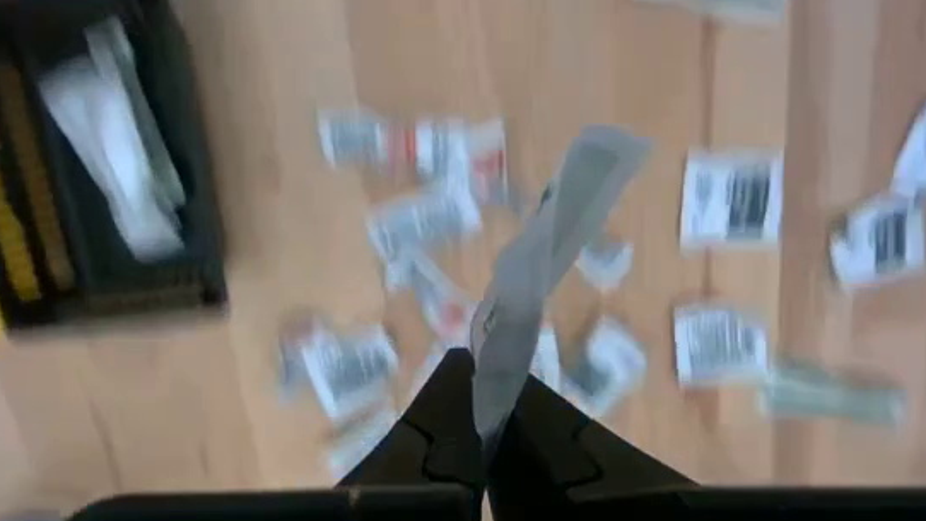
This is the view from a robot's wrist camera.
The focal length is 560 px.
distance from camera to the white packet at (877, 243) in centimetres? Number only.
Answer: 31.9
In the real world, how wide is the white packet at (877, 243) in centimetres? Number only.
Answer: 5.4
